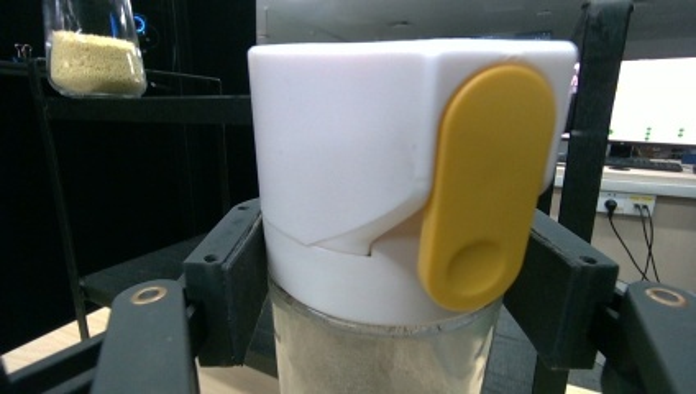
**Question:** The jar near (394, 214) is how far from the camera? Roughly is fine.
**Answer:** Somewhere near 6 cm.

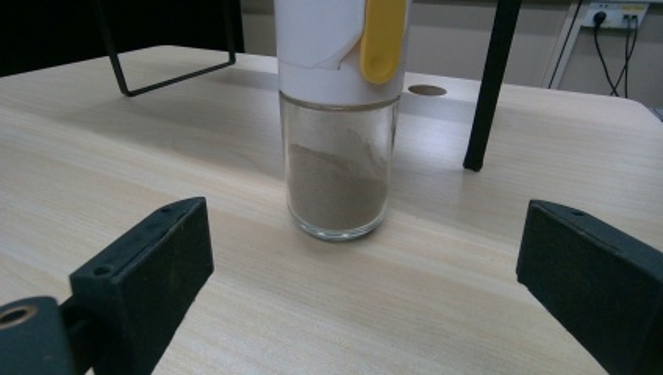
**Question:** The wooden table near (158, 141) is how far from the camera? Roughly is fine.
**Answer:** Somewhere near 32 cm.

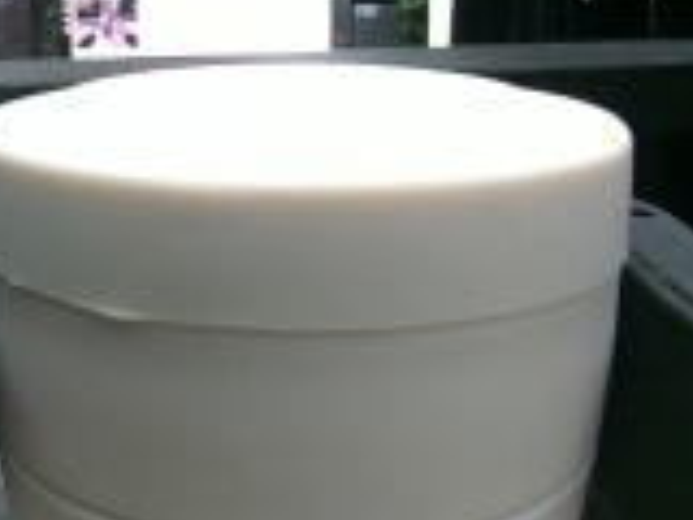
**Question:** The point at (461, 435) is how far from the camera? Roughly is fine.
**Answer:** Somewhere near 7 cm.

